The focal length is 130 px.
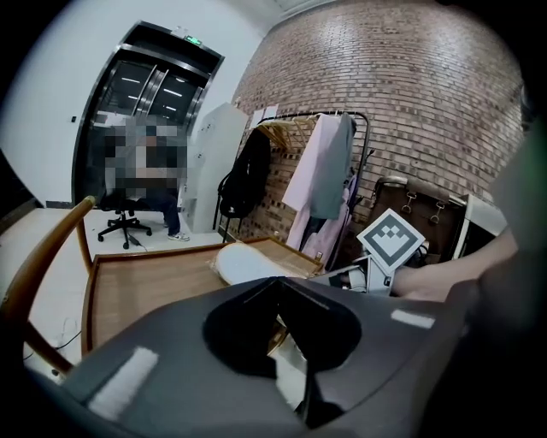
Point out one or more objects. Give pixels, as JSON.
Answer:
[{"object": "shelf", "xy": [144, 291]}, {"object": "slipper", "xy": [248, 263]}]

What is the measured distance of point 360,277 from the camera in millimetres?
151

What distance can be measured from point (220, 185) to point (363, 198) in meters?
1.245

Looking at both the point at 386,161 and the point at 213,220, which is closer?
the point at 386,161

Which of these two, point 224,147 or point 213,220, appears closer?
point 224,147

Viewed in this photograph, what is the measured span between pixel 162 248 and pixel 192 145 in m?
1.778

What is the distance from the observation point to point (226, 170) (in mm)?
1649

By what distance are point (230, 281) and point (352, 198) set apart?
0.656 m

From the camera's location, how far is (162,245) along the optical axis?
3.957 feet

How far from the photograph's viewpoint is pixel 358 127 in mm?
764

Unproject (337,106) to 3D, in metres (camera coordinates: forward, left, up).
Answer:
(0.849, -0.550, 0.963)

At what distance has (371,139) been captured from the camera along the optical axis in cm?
71.7

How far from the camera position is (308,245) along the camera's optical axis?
2.116 ft

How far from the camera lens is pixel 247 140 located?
0.920 m

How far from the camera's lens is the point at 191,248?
0.343 m

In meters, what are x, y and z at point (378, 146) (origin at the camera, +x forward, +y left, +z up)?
(0.693, -0.734, 0.495)

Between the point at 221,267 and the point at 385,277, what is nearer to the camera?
the point at 385,277

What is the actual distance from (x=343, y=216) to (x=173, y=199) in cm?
168.5
